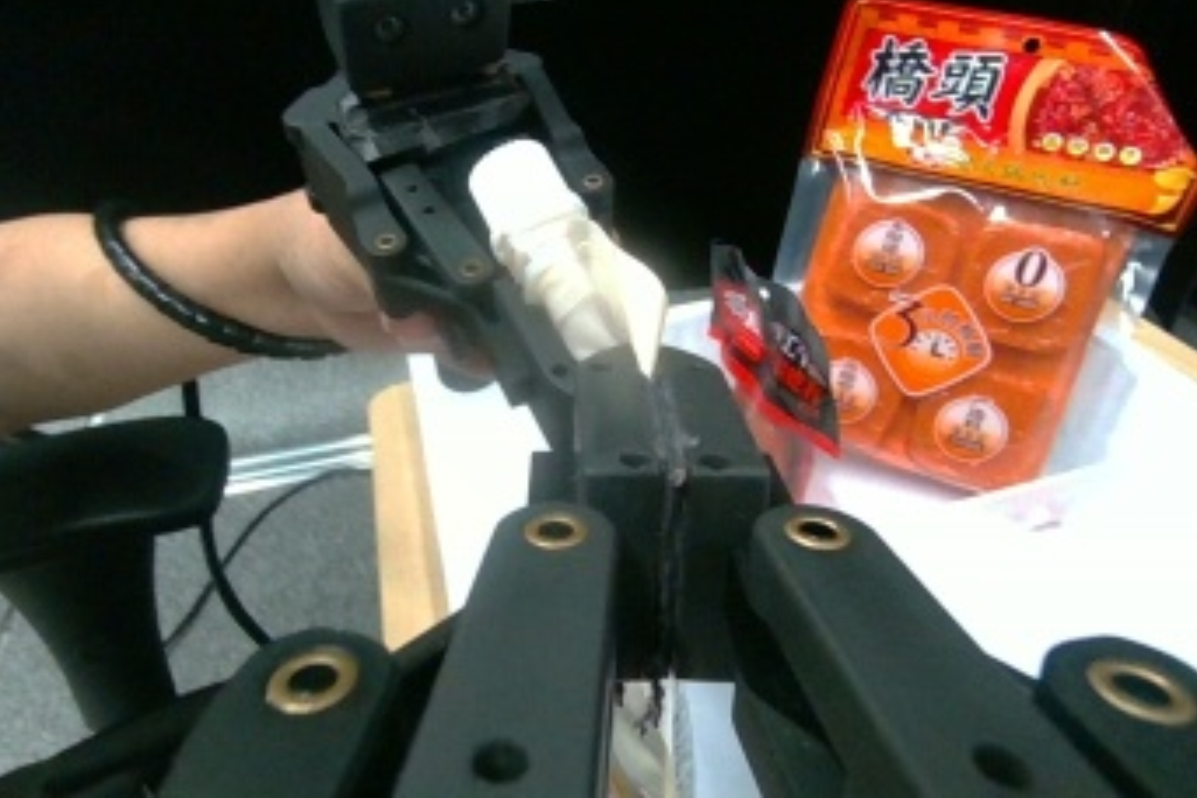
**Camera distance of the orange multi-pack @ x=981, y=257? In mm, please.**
Approximately 393 millimeters.

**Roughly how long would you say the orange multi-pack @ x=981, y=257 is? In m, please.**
Around 0.240 meters, longest side.

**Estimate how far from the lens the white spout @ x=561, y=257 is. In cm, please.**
Depth: 14.1 centimeters.

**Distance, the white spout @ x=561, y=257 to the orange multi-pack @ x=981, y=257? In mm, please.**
~335 millimeters

